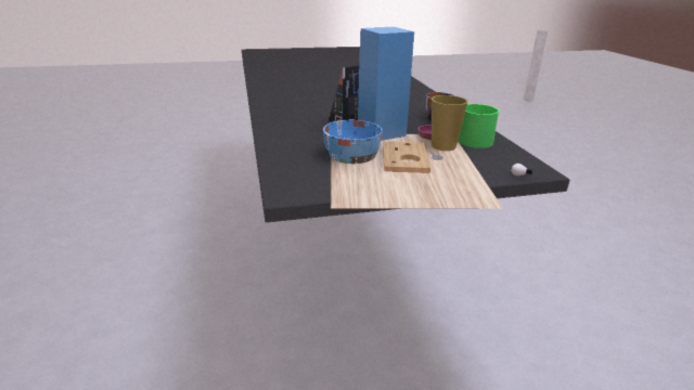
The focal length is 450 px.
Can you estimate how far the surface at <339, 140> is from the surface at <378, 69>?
18.9 cm

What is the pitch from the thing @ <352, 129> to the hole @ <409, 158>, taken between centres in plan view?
12.5 cm

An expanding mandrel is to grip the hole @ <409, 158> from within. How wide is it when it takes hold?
4.3 cm

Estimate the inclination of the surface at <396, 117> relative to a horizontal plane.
90°

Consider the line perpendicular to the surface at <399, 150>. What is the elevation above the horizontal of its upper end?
89°

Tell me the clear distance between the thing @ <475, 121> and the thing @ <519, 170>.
13.2 cm

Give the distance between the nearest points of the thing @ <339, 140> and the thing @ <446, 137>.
11.8 cm

